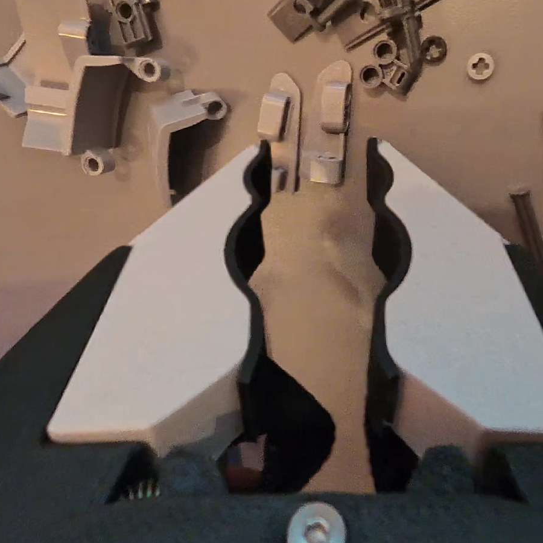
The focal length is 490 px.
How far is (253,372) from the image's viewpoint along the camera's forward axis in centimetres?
7.5

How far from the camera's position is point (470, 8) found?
126 millimetres

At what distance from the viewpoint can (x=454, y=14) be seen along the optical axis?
12.8cm

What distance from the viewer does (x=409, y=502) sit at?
0.055 meters

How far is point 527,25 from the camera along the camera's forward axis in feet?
0.402

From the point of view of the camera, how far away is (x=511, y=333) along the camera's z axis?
7.5 centimetres

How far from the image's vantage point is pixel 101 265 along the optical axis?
0.094 meters

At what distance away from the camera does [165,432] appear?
69mm

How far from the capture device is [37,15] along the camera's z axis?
0.525ft
